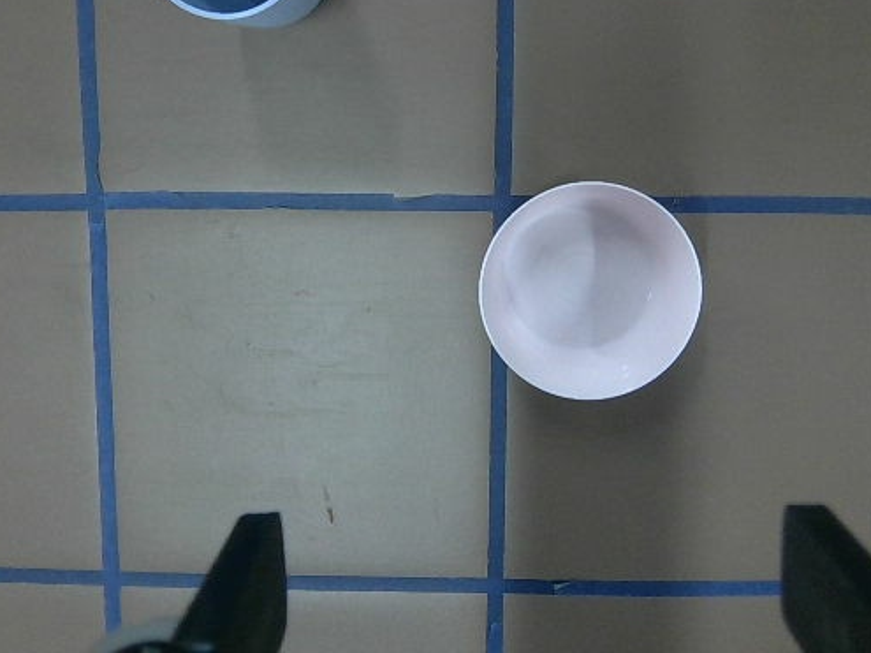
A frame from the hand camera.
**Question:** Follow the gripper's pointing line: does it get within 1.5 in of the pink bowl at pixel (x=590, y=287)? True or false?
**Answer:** false

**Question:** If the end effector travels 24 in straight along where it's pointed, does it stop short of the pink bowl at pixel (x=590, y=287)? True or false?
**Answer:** false

